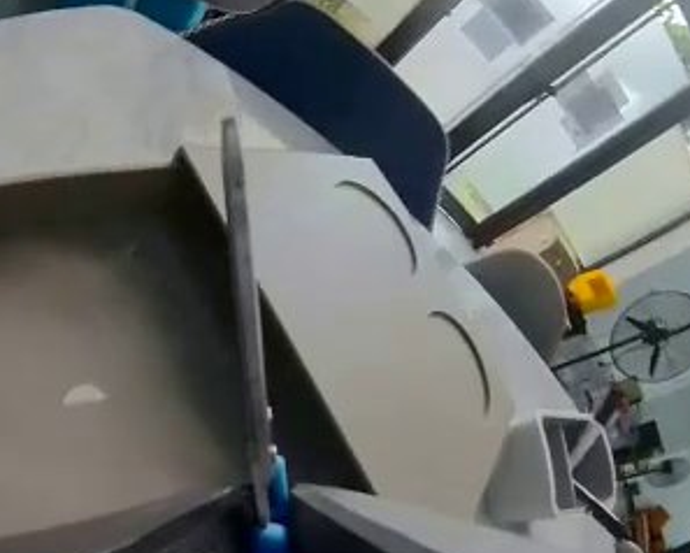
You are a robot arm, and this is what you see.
Could you estimate how far the spot at (526, 284) is from the camera? Roughly is fine.
=> Around 0.6 meters.
Could you estimate how far the spot at (482, 124) is from the camera? Roughly is fine.
=> Around 2.3 meters.
Could you estimate how far the spot at (451, 159) is from the camera? Roughly is fine.
=> Around 2.5 meters.
Could you estimate how far the spot at (152, 10) is from the camera? Roughly is fine.
=> Around 1.1 meters.
